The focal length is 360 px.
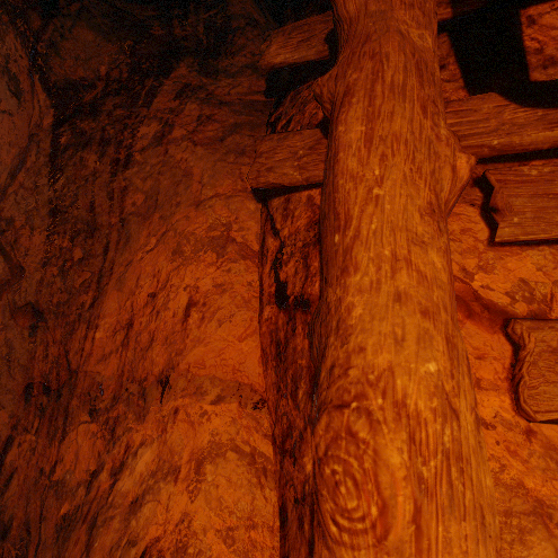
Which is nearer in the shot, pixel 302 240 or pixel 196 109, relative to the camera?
pixel 302 240

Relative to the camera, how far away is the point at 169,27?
8.60ft

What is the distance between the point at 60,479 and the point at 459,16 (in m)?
2.69

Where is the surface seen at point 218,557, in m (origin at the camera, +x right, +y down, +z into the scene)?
(-0.18, 0.81, 1.08)

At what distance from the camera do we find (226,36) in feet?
8.57

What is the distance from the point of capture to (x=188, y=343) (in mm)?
1503

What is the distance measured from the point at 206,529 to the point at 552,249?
1371 millimetres

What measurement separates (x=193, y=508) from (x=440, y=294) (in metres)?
0.99

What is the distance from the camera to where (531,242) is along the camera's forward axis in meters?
1.19

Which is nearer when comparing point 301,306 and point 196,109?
point 301,306

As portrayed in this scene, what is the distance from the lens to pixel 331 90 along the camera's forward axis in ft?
3.67

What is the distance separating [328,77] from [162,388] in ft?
4.33

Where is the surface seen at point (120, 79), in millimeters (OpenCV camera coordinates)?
(-1163, -1456, 2496)

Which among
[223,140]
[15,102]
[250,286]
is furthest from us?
[15,102]

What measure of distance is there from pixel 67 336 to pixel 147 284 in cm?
66

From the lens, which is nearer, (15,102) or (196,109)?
(196,109)

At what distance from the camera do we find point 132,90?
244 cm

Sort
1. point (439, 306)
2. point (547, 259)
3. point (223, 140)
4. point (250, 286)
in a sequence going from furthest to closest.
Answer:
1. point (223, 140)
2. point (250, 286)
3. point (547, 259)
4. point (439, 306)

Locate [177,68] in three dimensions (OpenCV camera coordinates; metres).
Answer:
(-0.74, -1.53, 2.51)

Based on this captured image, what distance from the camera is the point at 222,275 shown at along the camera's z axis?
1601mm

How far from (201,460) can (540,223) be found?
129cm

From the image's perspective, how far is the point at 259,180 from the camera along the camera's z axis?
4.78ft

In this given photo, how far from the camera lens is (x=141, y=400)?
1559 millimetres
